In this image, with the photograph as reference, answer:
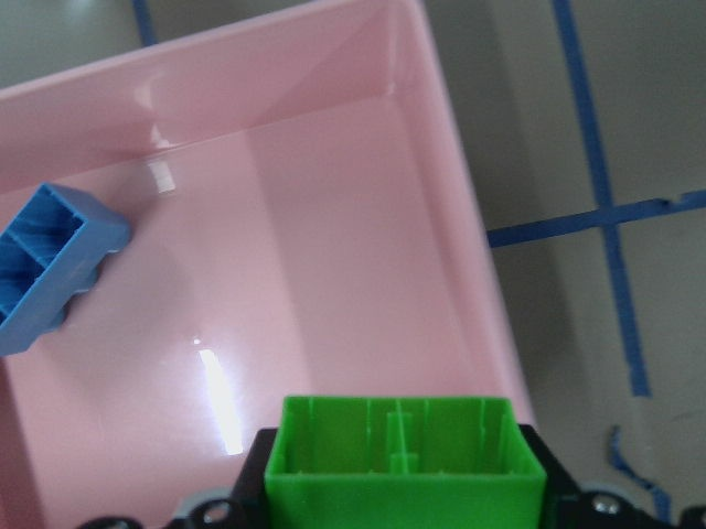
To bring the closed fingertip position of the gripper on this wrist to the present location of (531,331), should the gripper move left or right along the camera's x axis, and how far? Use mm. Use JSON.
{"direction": "right", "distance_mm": 82}

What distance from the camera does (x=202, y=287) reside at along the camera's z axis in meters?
0.285

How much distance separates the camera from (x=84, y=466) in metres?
0.295

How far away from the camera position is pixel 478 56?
27.5 cm

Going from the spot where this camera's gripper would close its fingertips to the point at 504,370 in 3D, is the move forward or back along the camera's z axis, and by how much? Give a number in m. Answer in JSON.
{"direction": "forward", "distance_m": 0.103}

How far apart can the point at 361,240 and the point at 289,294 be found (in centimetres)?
5.0

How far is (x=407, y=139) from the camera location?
0.903ft

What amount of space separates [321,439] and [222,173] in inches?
7.18

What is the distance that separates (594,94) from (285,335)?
0.696 ft

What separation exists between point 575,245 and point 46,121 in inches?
10.59

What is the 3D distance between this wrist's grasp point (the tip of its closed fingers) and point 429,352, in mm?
122

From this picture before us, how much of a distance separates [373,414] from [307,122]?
7.24 inches

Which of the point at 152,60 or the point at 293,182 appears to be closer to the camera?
the point at 152,60

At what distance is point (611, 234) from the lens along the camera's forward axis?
0.897 ft

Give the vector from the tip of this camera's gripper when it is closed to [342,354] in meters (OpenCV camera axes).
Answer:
(-0.020, -0.009, 0.121)

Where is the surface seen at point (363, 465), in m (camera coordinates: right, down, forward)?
(0.001, 0.059, 0.147)

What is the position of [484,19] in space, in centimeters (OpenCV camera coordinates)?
(6.7, -13.1, 27.4)

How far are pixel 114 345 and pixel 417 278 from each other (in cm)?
17.6

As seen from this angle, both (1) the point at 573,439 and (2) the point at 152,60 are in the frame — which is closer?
(2) the point at 152,60

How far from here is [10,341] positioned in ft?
0.832

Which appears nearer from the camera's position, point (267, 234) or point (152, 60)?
point (152, 60)

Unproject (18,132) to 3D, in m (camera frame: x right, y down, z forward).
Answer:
(-0.159, -0.060, 0.236)

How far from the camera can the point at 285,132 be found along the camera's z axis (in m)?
0.281

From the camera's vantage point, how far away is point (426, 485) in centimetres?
11.7

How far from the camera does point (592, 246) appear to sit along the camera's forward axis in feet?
0.899
